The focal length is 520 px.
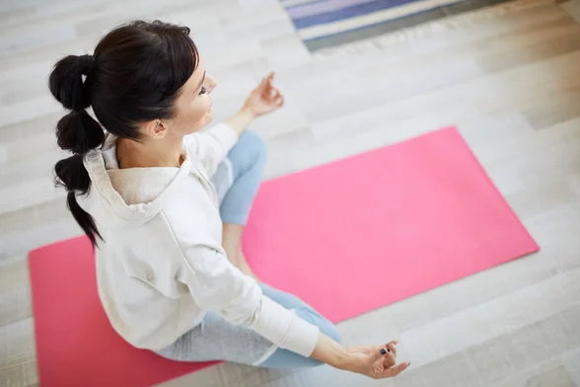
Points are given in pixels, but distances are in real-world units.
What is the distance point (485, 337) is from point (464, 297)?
116 mm

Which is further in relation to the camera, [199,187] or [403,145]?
[403,145]

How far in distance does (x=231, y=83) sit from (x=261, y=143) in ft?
1.69

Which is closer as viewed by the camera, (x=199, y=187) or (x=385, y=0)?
(x=199, y=187)

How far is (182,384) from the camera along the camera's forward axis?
133 cm

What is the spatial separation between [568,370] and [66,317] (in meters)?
1.34

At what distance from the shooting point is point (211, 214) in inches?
41.2

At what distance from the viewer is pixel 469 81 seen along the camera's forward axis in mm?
1883

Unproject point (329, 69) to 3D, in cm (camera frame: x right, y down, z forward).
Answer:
(15, -46, 192)

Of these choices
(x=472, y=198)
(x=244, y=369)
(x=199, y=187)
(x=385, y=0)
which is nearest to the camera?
(x=199, y=187)

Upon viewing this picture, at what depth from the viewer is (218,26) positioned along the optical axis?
2.05 metres

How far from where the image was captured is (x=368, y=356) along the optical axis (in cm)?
113

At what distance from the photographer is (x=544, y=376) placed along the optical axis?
4.39 feet

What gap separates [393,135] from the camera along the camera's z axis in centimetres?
176

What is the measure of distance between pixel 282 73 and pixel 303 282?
0.83 metres

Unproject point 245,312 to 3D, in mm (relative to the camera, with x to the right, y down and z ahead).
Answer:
(-88, 232, 1012)

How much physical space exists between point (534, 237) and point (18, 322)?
149cm

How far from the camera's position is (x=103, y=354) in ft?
4.46

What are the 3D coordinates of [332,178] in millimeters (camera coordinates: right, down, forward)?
(137, -49, 1655)

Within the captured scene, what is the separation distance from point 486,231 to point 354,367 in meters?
0.66

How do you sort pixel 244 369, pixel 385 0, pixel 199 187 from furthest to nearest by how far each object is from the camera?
pixel 385 0
pixel 244 369
pixel 199 187

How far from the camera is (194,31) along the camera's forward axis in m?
2.03

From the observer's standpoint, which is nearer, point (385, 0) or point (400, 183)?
point (400, 183)
